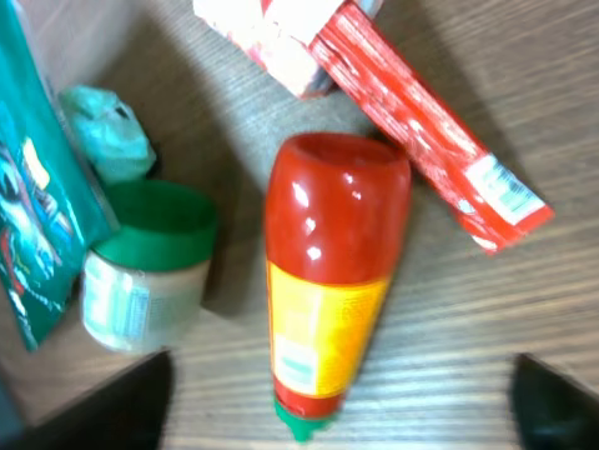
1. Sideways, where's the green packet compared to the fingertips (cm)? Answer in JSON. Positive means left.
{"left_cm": 15.8}
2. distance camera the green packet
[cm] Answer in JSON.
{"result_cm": 21.1}
